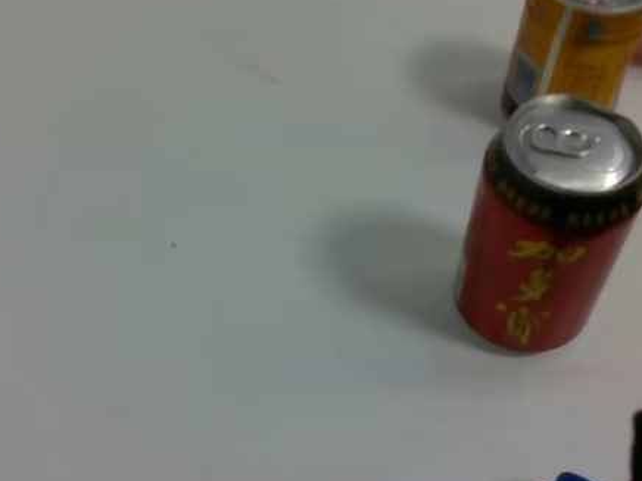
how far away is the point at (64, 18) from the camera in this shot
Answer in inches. About 24.6 inches from the camera.
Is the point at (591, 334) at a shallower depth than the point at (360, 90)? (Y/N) Y
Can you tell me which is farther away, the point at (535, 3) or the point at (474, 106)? The point at (474, 106) sits farther back.
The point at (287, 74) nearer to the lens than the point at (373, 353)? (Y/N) N
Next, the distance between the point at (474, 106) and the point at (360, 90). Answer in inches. About 2.9 inches apart.
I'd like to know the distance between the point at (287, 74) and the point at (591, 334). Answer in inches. Estimated: 10.1 inches.
